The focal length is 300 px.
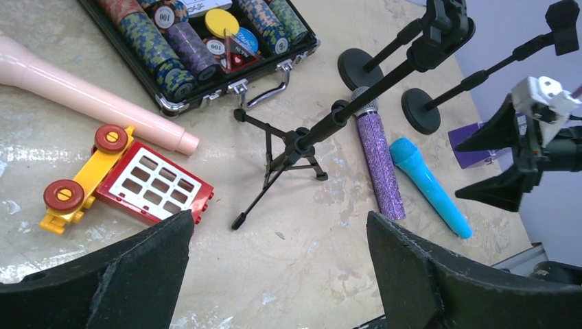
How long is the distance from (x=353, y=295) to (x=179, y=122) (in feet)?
1.101

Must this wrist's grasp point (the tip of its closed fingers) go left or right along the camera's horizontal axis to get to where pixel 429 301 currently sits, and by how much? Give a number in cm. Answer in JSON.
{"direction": "right", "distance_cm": 4.4}

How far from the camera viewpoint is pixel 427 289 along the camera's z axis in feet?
0.262

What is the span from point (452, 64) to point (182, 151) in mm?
790

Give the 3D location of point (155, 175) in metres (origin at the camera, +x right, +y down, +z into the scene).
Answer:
(-0.143, 0.009, 0.299)

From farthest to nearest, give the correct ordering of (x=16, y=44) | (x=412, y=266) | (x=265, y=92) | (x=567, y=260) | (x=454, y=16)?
1. (x=567, y=260)
2. (x=265, y=92)
3. (x=16, y=44)
4. (x=454, y=16)
5. (x=412, y=266)

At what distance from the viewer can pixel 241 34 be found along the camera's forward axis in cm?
45.1

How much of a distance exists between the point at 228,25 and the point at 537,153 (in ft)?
1.467

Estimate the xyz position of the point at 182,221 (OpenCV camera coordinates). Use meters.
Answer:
(-0.050, 0.024, 0.131)

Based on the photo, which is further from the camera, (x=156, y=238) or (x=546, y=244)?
(x=546, y=244)

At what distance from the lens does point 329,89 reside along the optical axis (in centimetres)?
53.3

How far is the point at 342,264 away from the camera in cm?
42.6

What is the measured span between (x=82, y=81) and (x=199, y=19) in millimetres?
190

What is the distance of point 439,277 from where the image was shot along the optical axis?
7.5 centimetres

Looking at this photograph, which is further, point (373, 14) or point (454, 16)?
point (373, 14)

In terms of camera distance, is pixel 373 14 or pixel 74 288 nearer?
pixel 74 288

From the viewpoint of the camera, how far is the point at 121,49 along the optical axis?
0.336 metres

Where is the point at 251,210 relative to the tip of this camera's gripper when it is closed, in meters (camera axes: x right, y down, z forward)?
(-0.049, 0.033, 0.236)

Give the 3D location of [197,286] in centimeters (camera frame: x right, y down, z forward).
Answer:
(-10.8, 13.2, 32.4)

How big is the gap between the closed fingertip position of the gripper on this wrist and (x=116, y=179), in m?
0.209

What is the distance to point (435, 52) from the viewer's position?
0.600 feet

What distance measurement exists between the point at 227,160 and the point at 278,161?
0.238 feet

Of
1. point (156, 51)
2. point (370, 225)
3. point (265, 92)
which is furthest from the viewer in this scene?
point (265, 92)

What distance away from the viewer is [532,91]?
1.091 feet

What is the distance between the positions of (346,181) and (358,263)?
129mm

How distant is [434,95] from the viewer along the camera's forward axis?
712mm

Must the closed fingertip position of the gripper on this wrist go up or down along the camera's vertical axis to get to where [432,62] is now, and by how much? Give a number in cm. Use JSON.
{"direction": "up", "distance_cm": 9.2}
